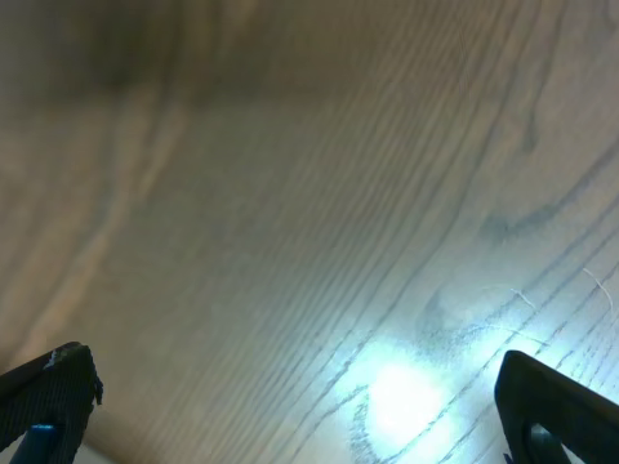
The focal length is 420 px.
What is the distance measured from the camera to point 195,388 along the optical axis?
0.264 meters

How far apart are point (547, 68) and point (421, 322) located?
16.4cm

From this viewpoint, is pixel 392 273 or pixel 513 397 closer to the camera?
pixel 513 397

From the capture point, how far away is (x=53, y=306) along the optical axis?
0.831 ft

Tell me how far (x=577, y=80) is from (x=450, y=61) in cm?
7.3

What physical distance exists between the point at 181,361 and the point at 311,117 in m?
0.170

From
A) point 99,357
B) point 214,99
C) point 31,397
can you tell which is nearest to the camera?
point 31,397

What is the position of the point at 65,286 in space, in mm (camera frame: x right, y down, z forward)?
(-152, 34, 252)

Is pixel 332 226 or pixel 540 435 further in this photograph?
pixel 332 226

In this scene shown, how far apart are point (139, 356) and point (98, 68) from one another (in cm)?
17.5

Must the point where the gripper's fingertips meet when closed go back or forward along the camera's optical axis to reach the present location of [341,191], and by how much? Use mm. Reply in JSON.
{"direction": "forward", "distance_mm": 154}

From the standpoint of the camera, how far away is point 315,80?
239 millimetres

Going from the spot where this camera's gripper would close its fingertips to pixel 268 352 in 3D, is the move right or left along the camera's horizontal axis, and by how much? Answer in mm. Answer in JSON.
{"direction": "left", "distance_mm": 21}

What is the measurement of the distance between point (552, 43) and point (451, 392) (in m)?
0.216

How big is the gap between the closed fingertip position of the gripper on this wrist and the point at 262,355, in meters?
0.174

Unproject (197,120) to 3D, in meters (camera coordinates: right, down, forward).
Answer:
(-0.065, -0.065, 0.240)

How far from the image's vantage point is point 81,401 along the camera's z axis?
9.0 centimetres

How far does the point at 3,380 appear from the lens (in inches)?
2.75

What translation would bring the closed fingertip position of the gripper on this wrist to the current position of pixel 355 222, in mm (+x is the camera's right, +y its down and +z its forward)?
(32, -40, 157)

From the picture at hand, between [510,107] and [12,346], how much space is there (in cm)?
33.7

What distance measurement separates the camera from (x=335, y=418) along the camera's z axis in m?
0.269

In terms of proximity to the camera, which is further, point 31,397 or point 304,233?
point 304,233

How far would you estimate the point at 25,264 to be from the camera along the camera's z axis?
9.80 inches

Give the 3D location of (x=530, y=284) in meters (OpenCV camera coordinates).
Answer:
(0.134, 0.032, 0.260)

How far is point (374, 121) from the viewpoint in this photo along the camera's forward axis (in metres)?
0.243

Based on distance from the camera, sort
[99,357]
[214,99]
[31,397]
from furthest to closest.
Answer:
[99,357]
[214,99]
[31,397]

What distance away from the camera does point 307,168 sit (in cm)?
24.6
